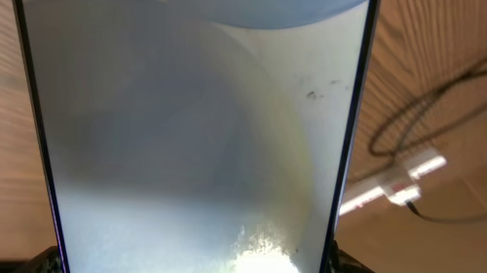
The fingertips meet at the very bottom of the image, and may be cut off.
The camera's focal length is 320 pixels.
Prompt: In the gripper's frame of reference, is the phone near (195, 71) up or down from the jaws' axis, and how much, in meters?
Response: 0.057 m up

